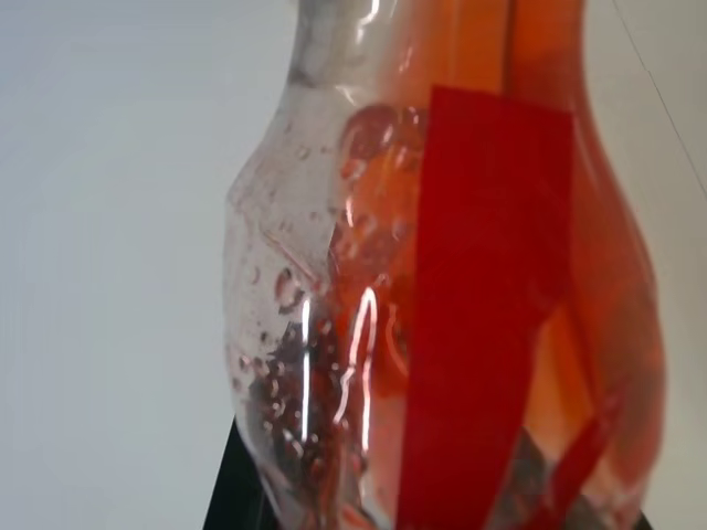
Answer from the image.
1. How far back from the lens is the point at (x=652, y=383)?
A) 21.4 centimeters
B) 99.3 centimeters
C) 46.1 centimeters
A
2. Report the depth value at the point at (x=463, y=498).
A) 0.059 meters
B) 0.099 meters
A
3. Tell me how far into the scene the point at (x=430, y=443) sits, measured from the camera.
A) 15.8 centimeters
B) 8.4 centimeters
B
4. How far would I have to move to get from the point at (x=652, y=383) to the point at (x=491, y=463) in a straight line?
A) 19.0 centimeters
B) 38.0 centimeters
A
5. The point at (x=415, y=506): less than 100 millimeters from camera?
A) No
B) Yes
B
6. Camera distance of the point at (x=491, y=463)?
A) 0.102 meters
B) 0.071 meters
B
